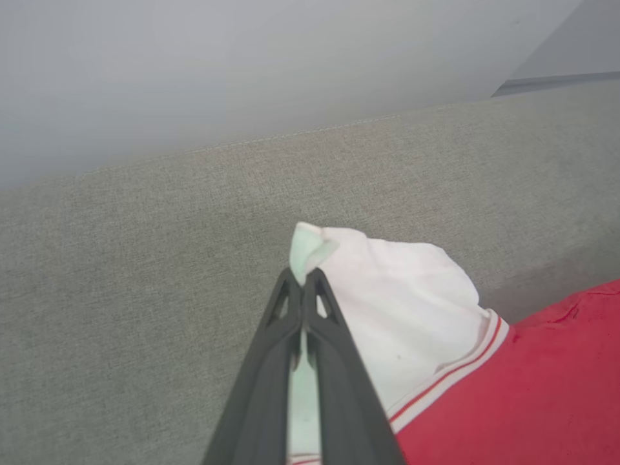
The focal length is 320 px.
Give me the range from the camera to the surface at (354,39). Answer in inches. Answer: Estimated at 14.3 in.
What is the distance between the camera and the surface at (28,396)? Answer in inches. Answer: That's 6.8 in.
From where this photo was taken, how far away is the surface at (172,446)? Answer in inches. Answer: Looks like 7.0 in.
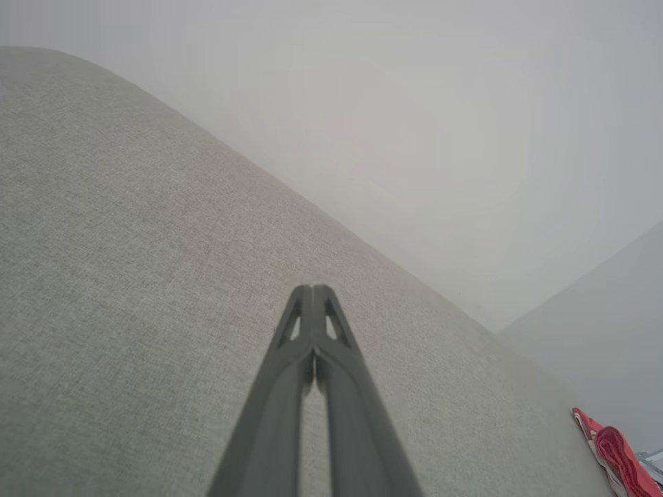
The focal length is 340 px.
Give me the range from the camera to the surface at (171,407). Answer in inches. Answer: Estimated at 6.6 in.
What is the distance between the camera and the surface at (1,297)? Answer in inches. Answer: That's 5.9 in.
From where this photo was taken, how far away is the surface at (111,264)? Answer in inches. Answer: Looks like 7.6 in.
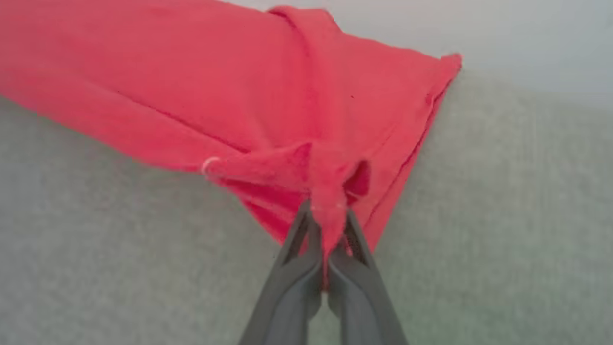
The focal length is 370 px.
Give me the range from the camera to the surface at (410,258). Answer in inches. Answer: Estimated at 7.3 in.
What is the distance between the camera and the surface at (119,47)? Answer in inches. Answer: That's 9.5 in.
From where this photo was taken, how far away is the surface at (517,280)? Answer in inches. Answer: Looks like 7.0 in.
